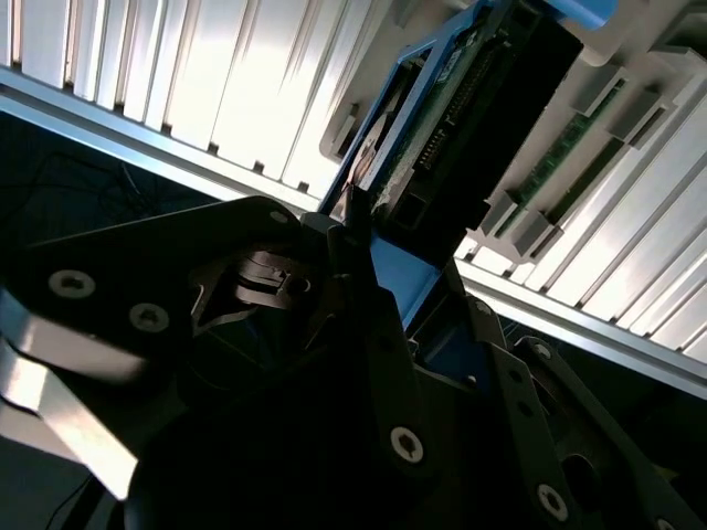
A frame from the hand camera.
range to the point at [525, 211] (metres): 0.337
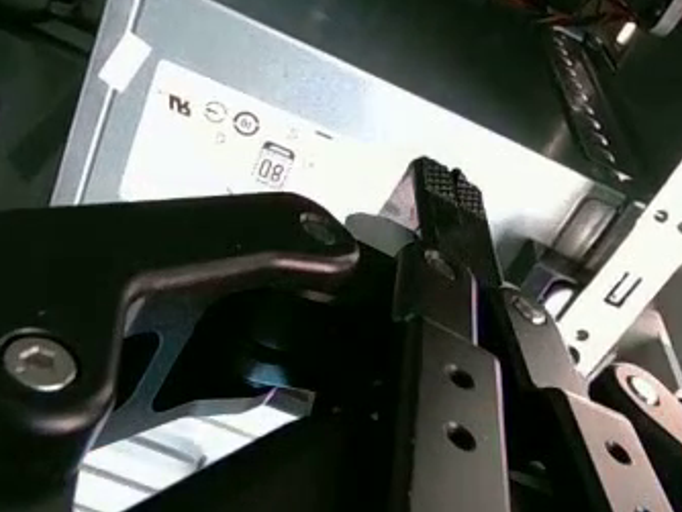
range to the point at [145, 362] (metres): 0.096
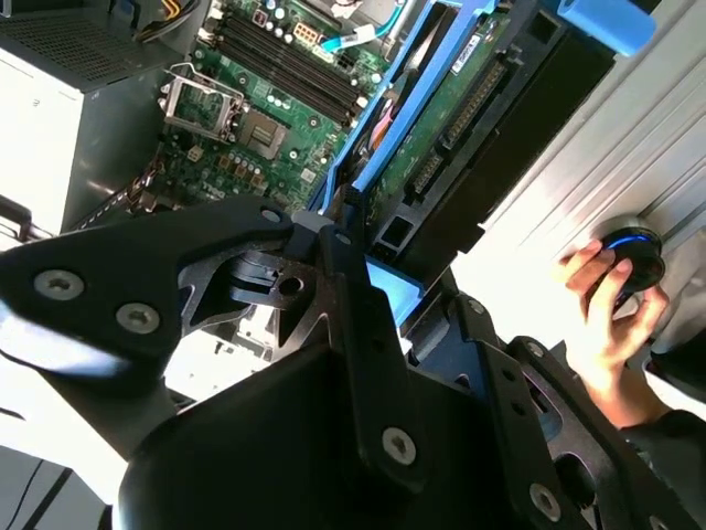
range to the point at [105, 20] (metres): 0.377
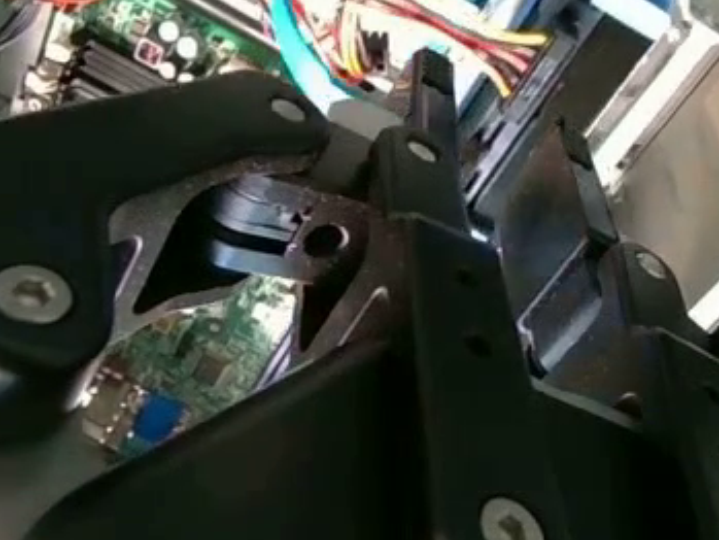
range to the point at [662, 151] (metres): 0.328
